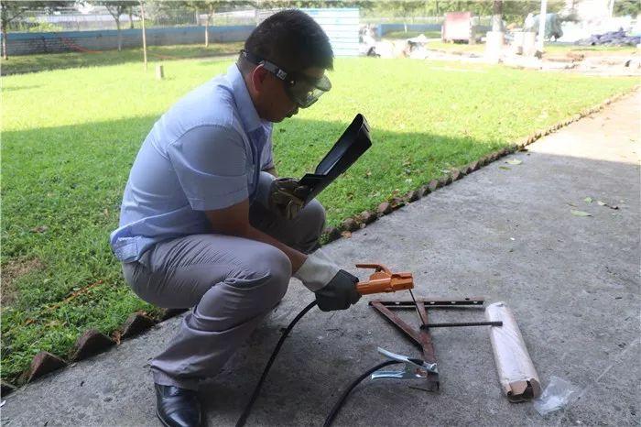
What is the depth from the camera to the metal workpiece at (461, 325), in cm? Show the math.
Edge pixels: (420, 326), (502, 323)
Actual size across the view: about 37.3 cm
Apparent size = sqrt((502 - 420)^2 + (326 - 323)^2) = 82 px
Focal length: about 530 px
Depth = focal length * actual size / apparent size = 530 * 37.3 / 82 = 241.1 cm
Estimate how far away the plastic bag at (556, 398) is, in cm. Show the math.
Edge pixels: (565, 379), (541, 415)
Actual size across the view: about 16.1 cm
Apparent size = sqrt((565 - 541)^2 + (415 - 379)^2) = 43 px
Depth = focal length * actual size / apparent size = 530 * 16.1 / 43 = 198.4 cm
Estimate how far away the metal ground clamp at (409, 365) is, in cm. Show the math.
Edge pixels: (378, 352), (437, 367)
Actual size across the view: about 23.4 cm
Apparent size = sqrt((437 - 378)^2 + (367 - 352)^2) = 61 px
Depth = focal length * actual size / apparent size = 530 * 23.4 / 61 = 203.3 cm
